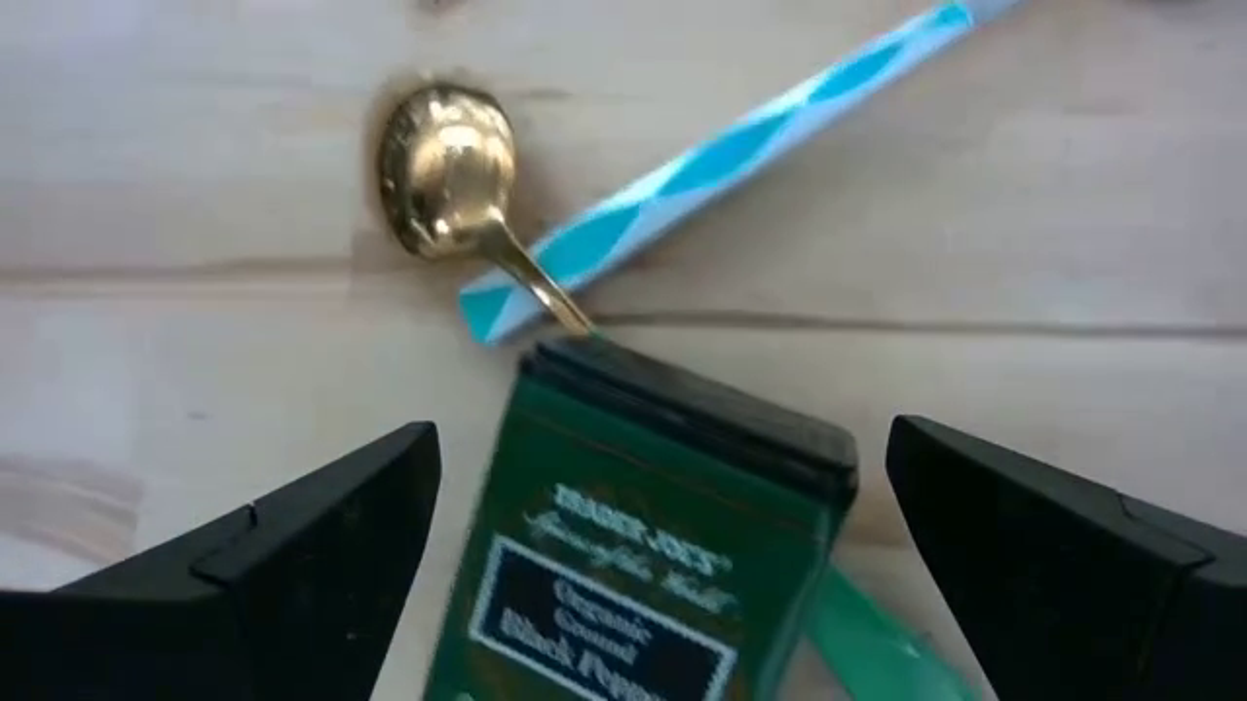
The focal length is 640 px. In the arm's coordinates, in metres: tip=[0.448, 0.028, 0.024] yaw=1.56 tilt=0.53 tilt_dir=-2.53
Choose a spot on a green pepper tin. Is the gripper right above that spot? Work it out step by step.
Green pepper tin: at (634, 542)
Going straight down, the gripper lands at: (681, 456)
Error right in the image ≈ -0.006 m
Error up in the image ≈ -0.013 m
Image right, in the arm's axes = (cos(yaw), sin(yaw)) = (cos(1.56), sin(1.56)) = (0.011, 1.000)
Image up, in the arm's axes = (-sin(yaw), cos(yaw)) = (-1.000, 0.011)
Move = error right × image right + error up × image up = -0.006 × (0.011, 1.000) + (-0.013) × (-1.000, 0.011) = (0.013, -0.006) m
Goal = tip + move = (0.448, 0.028) + (0.013, -0.006) = (0.461, 0.022) m
Length of the move = √(0.013² + (-0.006)²) = 0.014 m
Lined up (within 0.02 m)? 0.014 < 0.02, so yes
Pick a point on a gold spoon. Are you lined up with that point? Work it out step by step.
Gold spoon: at (453, 166)
Going straight down, the gripper lands at: (681, 456)
Error right in the image ≈ -0.061 m
Error up in the image ≈ 0.065 m
Image right, in the arm's axes = (cos(yaw), sin(yaw)) = (cos(1.56), sin(1.56)) = (0.011, 1.000)
Image up, in the arm's axes = (-sin(yaw), cos(yaw)) = (-1.000, 0.011)
Move = error right × image right + error up × image up = -0.061 × (0.011, 1.000) + 0.065 × (-1.000, 0.011) = (-0.066, -0.060) m
Goal = tip + move = (0.448, 0.028) + (-0.066, -0.060) = (0.382, -0.032) m
Length of the move = √((-0.066)² + (-0.060)²) = 0.089 m
Lined up (within 0.02 m)? 0.089 ≥ 0.02, so no
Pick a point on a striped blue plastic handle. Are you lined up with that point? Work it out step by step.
Striped blue plastic handle: at (758, 127)
Going straight down, the gripper lands at: (681, 456)
Error right in the image ≈ 0.011 m
Error up in the image ≈ 0.065 m
Image right, in the arm's axes = (cos(yaw), sin(yaw)) = (cos(1.56), sin(1.56)) = (0.011, 1.000)
Image up, in the arm's axes = (-sin(yaw), cos(yaw)) = (-1.000, 0.011)
Move = error right × image right + error up × image up = 0.011 × (0.011, 1.000) + 0.065 × (-1.000, 0.011) = (-0.065, 0.012) m
Goal = tip + move = (0.448, 0.028) + (-0.065, 0.012) = (0.383, 0.040) m
Length of the move = √((-0.065)² + 0.012²) = 0.066 m
Lined up (within 0.02 m)? 0.066 ≥ 0.02, so no
